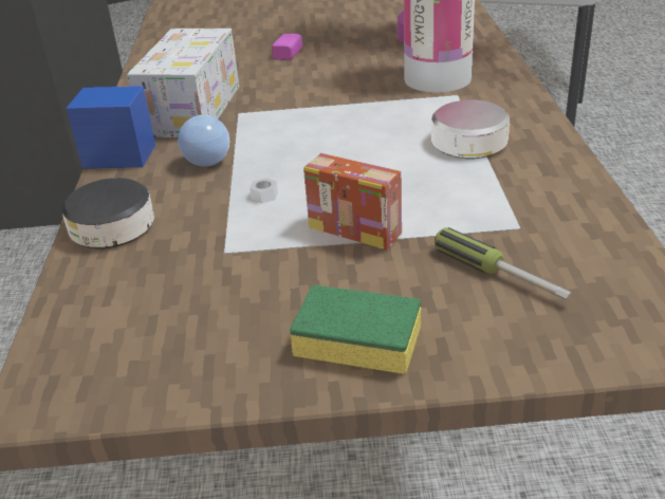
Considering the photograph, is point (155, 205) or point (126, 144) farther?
point (126, 144)

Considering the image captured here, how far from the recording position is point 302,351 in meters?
0.598

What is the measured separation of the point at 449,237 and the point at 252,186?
8.79 inches

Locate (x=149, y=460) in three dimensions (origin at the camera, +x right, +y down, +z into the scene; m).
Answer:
(-0.328, 0.378, 1.387)

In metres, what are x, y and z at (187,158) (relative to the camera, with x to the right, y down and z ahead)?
(-0.159, -0.101, 0.851)

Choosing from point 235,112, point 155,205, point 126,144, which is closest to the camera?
point 155,205

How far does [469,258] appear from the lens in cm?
67.5

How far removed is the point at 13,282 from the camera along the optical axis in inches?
73.37

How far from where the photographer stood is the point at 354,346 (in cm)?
58.0

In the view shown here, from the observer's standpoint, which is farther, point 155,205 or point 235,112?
point 235,112

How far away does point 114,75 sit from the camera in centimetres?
246.2

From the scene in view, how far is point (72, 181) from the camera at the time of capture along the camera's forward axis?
199.5 cm

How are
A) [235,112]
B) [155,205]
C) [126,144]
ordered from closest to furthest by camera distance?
1. [155,205]
2. [126,144]
3. [235,112]

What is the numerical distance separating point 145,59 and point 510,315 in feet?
1.823

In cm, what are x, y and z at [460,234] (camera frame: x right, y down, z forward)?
(11.4, -1.4, 69.3)

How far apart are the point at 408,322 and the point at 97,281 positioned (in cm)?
29.6

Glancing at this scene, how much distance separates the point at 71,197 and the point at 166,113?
201mm

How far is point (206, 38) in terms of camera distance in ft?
3.223

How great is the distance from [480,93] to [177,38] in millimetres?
393

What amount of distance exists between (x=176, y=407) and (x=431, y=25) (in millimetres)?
596

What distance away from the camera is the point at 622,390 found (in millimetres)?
559

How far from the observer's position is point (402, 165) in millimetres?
844
